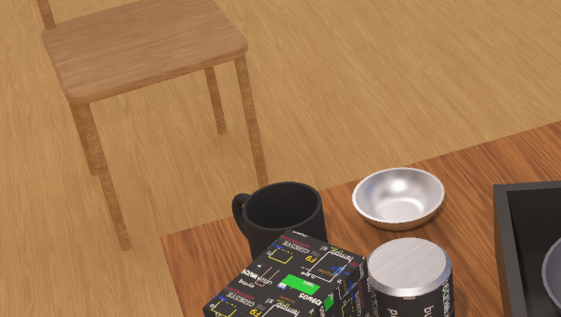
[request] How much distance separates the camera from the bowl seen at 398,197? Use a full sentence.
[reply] The bowl seen at 398,197 lies at roughly 992mm from the camera.
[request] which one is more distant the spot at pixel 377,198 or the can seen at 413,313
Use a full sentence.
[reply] Of the two, the spot at pixel 377,198 and the can seen at 413,313, the farther is the spot at pixel 377,198.
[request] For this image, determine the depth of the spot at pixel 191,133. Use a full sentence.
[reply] The camera is separated from the spot at pixel 191,133 by 2914mm.
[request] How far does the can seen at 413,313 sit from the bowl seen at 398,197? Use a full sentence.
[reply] In the real scene, the bowl seen at 398,197 and the can seen at 413,313 are separated by 287mm, point to point.
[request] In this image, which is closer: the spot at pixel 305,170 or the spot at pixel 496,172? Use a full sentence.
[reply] Between the spot at pixel 496,172 and the spot at pixel 305,170, the nearer to the camera turns out to be the spot at pixel 496,172.
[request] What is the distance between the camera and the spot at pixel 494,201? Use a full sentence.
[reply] In this image, the depth of the spot at pixel 494,201 is roughly 862mm.
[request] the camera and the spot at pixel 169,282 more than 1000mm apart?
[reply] yep
